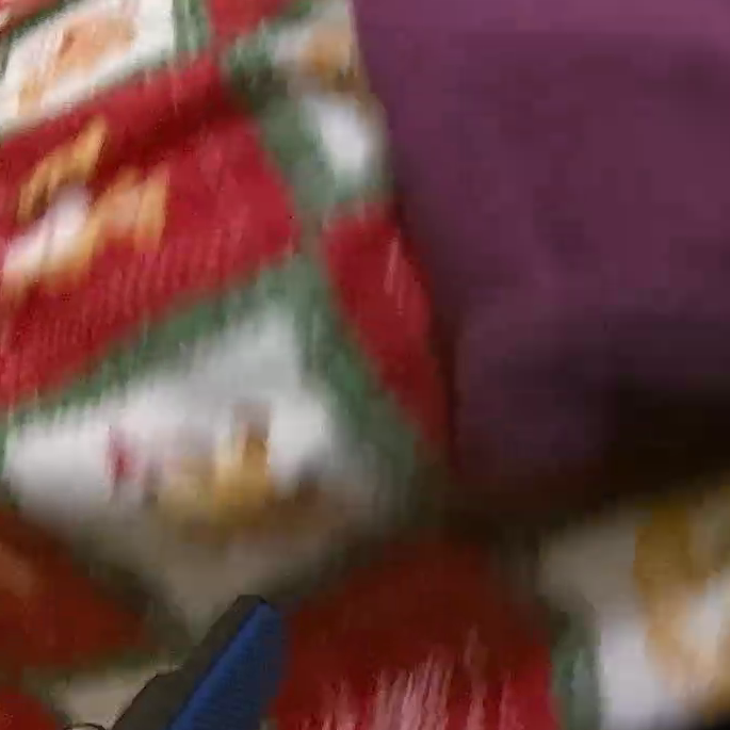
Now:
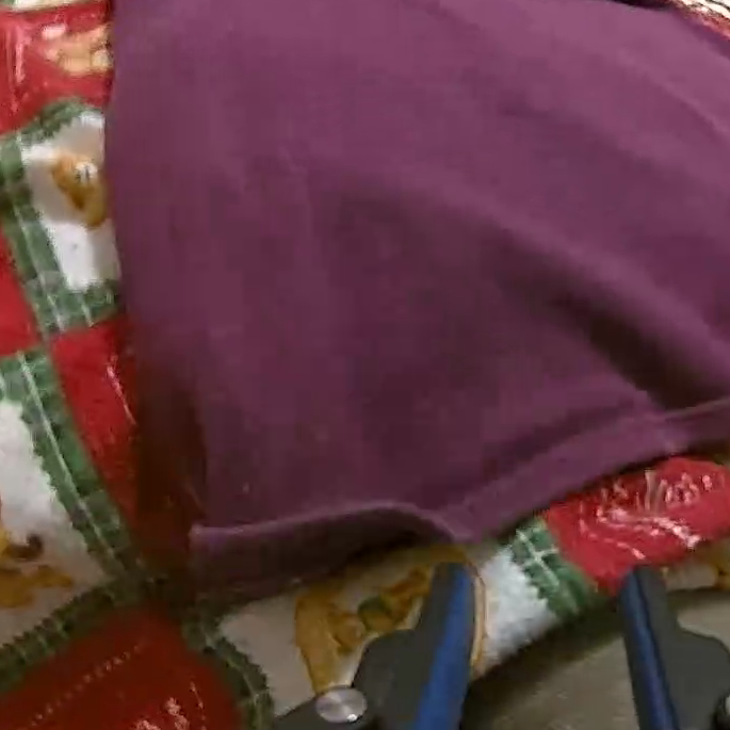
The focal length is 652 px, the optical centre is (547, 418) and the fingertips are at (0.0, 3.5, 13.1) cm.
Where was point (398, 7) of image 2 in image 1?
out of view
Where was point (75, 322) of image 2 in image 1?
[348, 210]
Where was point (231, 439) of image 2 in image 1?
[548, 325]
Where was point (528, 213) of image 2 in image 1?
out of view
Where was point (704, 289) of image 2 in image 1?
out of view
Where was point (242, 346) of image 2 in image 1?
[552, 221]
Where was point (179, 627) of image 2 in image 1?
[485, 551]
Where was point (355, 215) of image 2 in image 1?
[661, 83]
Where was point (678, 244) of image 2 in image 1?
out of view
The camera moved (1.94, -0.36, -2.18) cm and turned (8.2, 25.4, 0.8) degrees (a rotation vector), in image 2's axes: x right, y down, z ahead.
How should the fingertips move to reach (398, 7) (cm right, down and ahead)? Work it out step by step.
Same point in image 1: out of view, so can't triangulate
Depth ≈ 24.8 cm
Right of the camera ≈ -6.8 cm
Down from the camera ≈ -18.6 cm
Offset = (right, down, depth) - fingertips = (-6.8, -18.6, 24.8) - (0.0, 3.5, 13.1) = (-6.8, -22.1, 11.7) cm
Would the fingertips close on that exact spot? no
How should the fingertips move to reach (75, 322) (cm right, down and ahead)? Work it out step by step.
Same point in image 1: (348, 210)
Lens distortion: too large to triangulate
Depth ≈ 12.1 cm
Right of the camera ≈ -11.0 cm
Down from the camera ≈ -2.2 cm
Offset = (right, down, depth) - fingertips = (-11.0, -2.2, 12.1) - (0.0, 3.5, 13.1) = (-11.0, -5.7, -1.0) cm
Would the fingertips close on that exact spot? no
